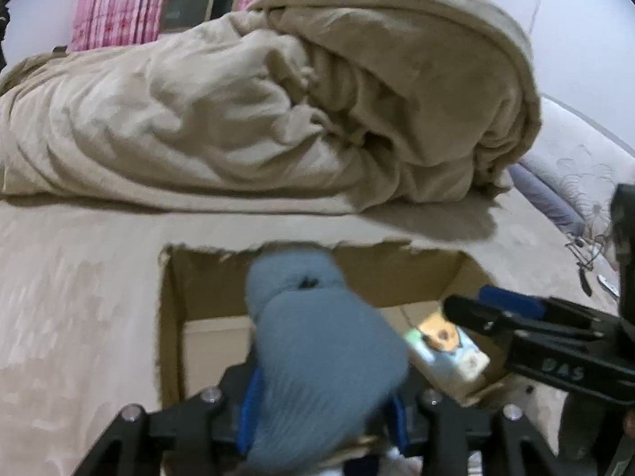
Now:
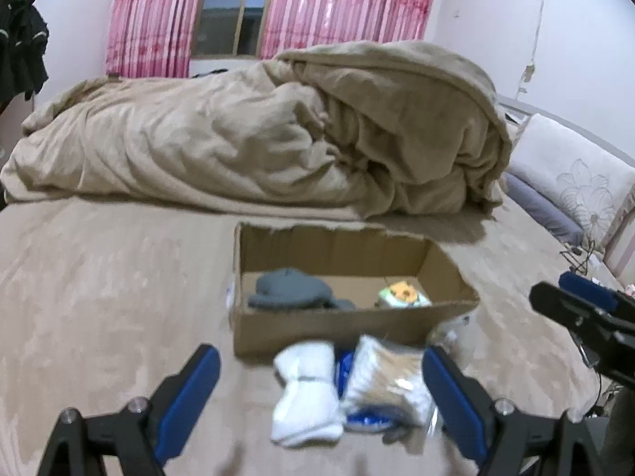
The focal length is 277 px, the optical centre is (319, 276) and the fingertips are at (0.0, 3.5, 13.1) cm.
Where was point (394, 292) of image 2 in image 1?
[427, 335]
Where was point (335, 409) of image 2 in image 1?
out of view
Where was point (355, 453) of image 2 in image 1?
out of view
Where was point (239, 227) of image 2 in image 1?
[165, 255]
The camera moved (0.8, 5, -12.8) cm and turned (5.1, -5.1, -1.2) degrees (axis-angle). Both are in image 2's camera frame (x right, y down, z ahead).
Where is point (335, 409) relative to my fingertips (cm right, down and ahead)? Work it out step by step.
Same point in image 1: out of view, so can't triangulate
Depth by eye ≈ 19.6 cm
Right of the camera ≈ 1.3 cm
Down from the camera ≈ 10.3 cm
From the fingertips = (right, down, depth) − fingertips = (1.3, 10.3, 19.6) − (0.0, 3.5, 13.1) = (1.3, 6.8, 6.5) cm
Between the fingers? no
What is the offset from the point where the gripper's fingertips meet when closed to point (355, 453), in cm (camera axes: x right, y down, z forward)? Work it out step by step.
Same point in image 1: out of view, so can't triangulate
Depth by eye ≈ 19.5 cm
Right of the camera ≈ 3.0 cm
Down from the camera ≈ 14.8 cm
From the fingertips = (right, down, depth) − fingertips = (3.0, 14.8, 19.5) − (0.0, 3.5, 13.1) = (3.0, 11.3, 6.4) cm
Between the fingers? no
